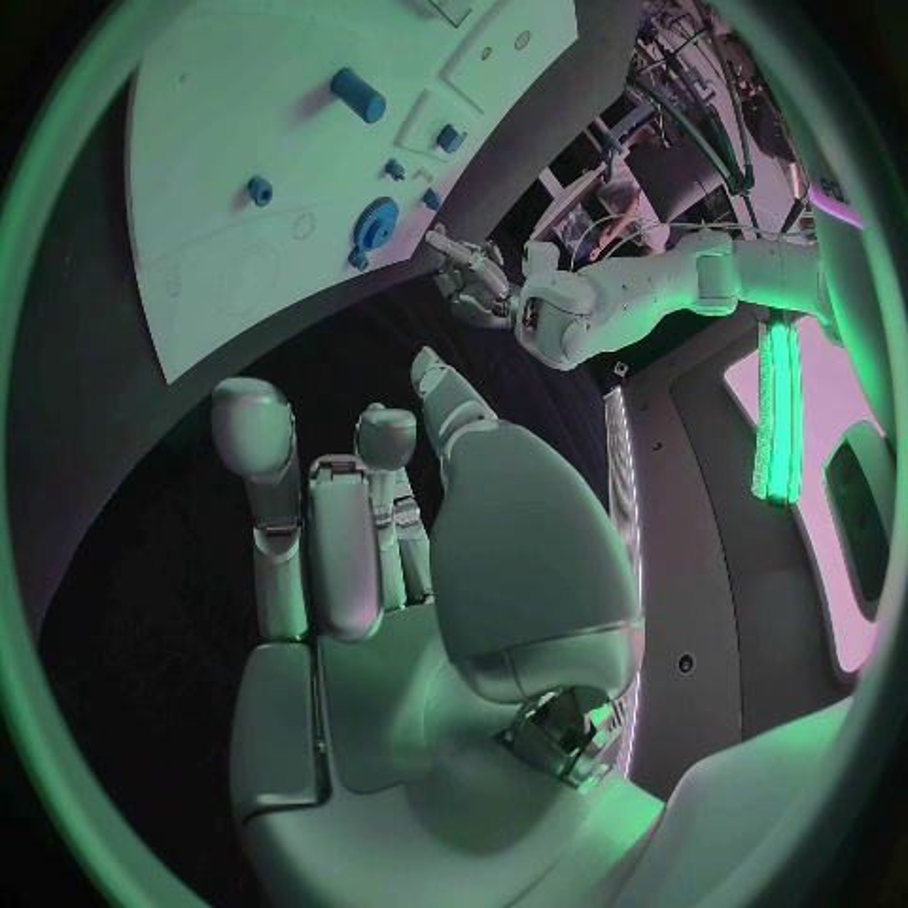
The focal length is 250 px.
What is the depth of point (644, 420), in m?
1.806
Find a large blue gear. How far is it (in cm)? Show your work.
Position in the image: (373, 227)
Endpoints: (363, 250), (388, 199)
Size in pixels = √((388 − 363)² + (250 − 199)²) = 57 px
Physical size ≈ 5.4 cm
Depth = focal length × physical size ÷ size in pixels = 250 × 5.4 ÷ 57 = 23.7 cm
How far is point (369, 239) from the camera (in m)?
0.238
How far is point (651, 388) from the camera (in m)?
1.942
